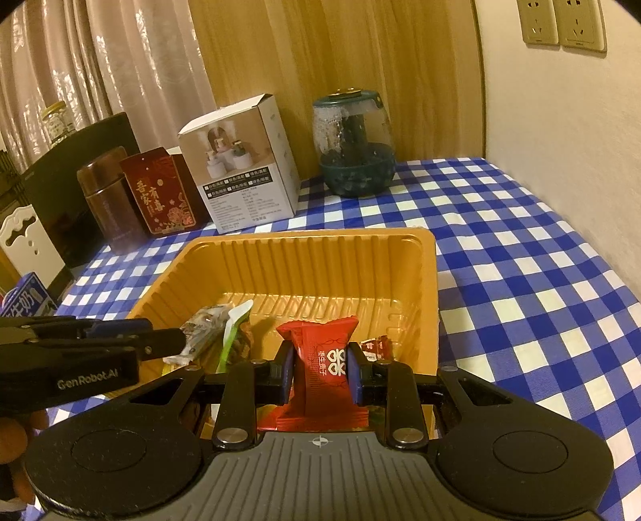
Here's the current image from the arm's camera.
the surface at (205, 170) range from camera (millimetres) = 403
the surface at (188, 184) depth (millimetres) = 465
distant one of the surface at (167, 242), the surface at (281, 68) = surface at (167, 242)
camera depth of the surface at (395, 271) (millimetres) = 271
